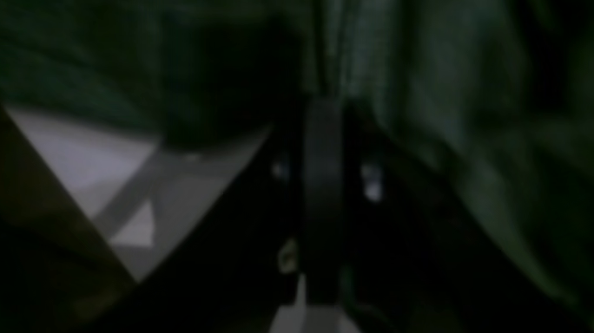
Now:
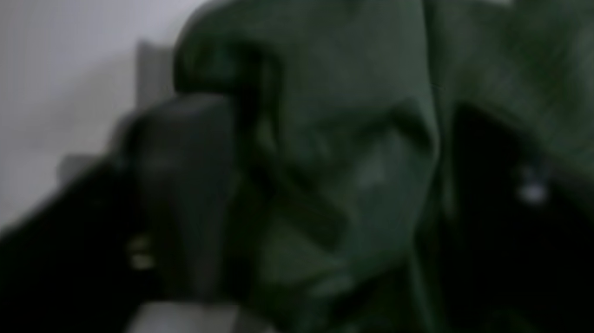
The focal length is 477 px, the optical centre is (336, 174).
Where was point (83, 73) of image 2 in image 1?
out of view
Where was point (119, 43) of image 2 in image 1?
out of view
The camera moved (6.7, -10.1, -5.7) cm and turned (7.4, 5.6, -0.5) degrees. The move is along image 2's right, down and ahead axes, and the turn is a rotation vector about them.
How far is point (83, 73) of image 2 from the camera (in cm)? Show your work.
Same point in image 1: out of view, so can't triangulate
Depth ~ 17.6 cm
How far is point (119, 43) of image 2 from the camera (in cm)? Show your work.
Same point in image 1: out of view, so can't triangulate
Depth ~ 17.3 cm
